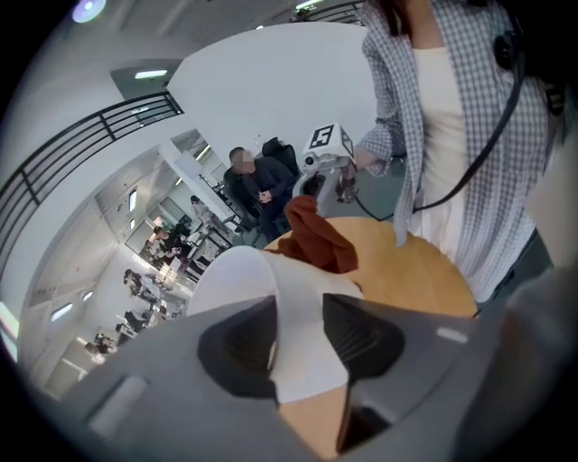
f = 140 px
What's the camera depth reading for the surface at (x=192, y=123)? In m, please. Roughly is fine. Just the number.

1.9

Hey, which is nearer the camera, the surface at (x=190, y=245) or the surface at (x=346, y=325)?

surface at (x=346, y=325)

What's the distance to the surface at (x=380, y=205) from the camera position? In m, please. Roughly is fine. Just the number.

1.5

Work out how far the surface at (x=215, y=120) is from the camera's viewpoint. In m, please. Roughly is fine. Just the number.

1.8

